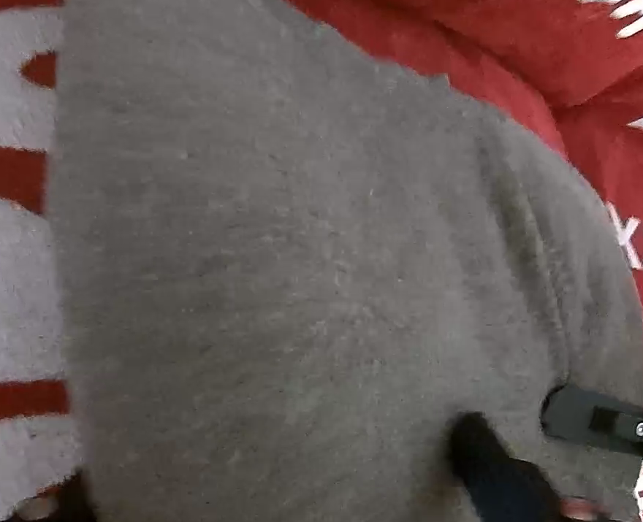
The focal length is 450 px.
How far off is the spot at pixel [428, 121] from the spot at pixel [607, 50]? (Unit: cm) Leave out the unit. 16.8
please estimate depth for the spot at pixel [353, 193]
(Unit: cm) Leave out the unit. 10.2
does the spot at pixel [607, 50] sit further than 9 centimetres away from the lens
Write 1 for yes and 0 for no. 1
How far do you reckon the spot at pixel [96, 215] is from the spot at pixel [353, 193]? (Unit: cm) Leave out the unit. 5.6
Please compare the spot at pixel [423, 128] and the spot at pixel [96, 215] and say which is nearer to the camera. spot at pixel [96, 215]
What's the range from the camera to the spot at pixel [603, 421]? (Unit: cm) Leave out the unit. 12.5
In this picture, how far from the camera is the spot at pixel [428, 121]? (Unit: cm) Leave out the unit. 13.9
